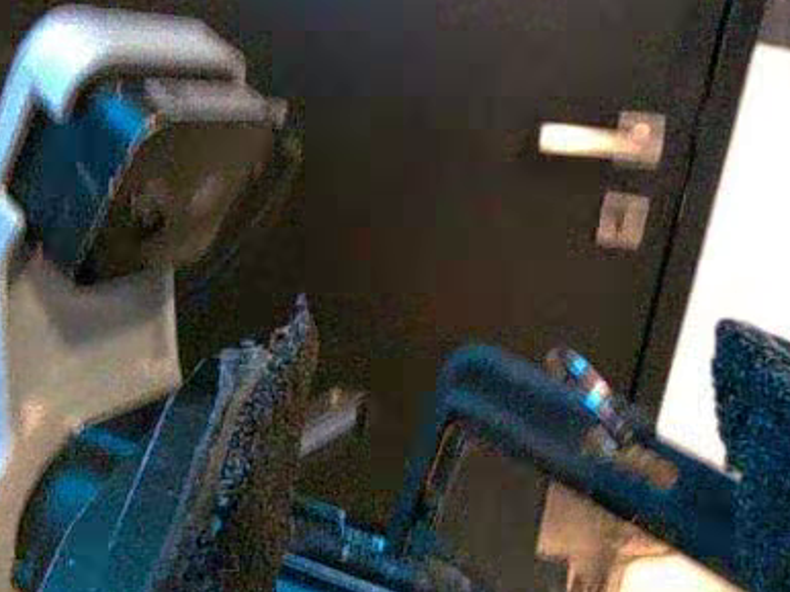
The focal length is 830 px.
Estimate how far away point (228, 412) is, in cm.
8.6
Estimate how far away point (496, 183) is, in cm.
88.1
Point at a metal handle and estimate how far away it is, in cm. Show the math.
Pixel: (633, 146)
Endpoints: (541, 129), (661, 142)
Size in pixels = √((661 - 541)² + (142 - 129)²) = 121 px
Real size ≈ 12.7 cm
Depth = focal length × real size / size in pixels = 830 × 12.7 / 121 = 87.1 cm
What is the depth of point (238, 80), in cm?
16.4
